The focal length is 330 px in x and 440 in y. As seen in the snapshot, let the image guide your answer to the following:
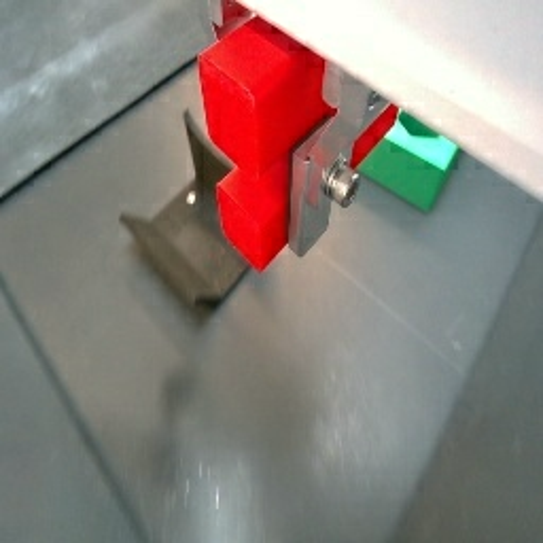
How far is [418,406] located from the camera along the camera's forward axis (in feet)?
0.912

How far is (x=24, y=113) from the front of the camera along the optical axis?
1.378 ft

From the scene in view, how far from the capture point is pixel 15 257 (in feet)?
1.222

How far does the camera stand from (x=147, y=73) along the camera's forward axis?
0.492 metres

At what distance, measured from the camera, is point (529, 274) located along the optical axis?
0.314 metres

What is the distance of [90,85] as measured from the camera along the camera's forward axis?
45.6 cm

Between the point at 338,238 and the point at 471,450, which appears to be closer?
the point at 471,450

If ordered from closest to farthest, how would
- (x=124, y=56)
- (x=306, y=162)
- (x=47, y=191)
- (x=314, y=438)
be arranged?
(x=306, y=162), (x=314, y=438), (x=47, y=191), (x=124, y=56)

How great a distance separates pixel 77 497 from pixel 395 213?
0.359 metres

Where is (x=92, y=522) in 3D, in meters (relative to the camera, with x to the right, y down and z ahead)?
(-0.121, 0.132, 0.229)

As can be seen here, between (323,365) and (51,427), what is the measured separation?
0.752ft

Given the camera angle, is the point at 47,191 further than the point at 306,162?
Yes

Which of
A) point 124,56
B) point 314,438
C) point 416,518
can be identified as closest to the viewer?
point 416,518

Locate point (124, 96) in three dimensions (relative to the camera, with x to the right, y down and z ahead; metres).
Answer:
(-0.205, -0.190, 0.476)

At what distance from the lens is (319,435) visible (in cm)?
27.2

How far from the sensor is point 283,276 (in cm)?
34.3

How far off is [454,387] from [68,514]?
1.016 feet

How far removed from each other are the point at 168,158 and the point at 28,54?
0.206 m

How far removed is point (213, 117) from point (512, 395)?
0.264 m

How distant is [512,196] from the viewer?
1.235 ft

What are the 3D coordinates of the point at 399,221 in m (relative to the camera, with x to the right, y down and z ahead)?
(0.150, -0.042, 0.368)

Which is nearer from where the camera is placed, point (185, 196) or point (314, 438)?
point (314, 438)

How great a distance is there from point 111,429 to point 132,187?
0.225 meters
